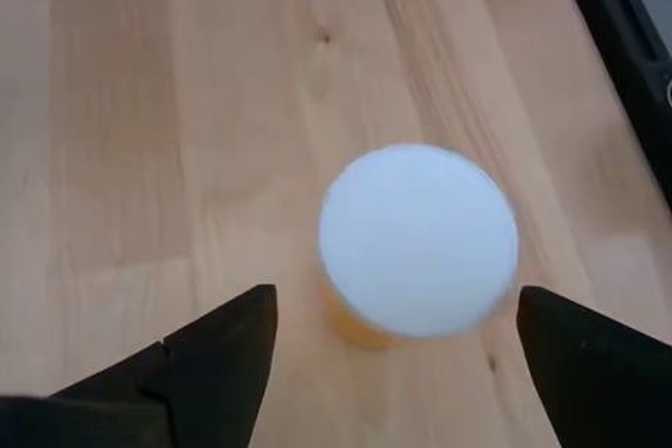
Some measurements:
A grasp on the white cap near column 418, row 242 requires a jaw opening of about 3.7 cm.
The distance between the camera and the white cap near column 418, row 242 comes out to 8.9 cm.
